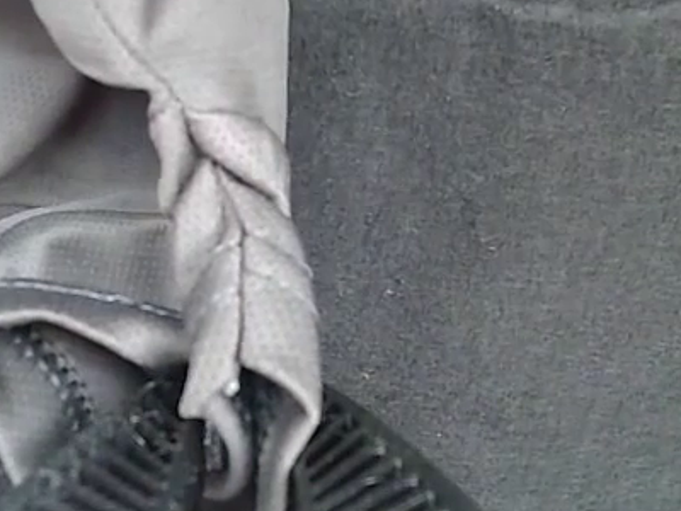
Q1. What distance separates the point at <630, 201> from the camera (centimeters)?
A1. The image puts the point at <630, 201> at a depth of 21.3 centimetres.

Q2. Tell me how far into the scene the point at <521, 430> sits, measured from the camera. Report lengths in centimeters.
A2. From the viewpoint of this photo, the point at <521, 430> is 24.1 centimetres away.

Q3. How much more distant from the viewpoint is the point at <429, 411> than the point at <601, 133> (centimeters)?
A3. Subtracting the depth of the point at <601, 133> from that of the point at <429, 411> gives 3.1 centimetres.

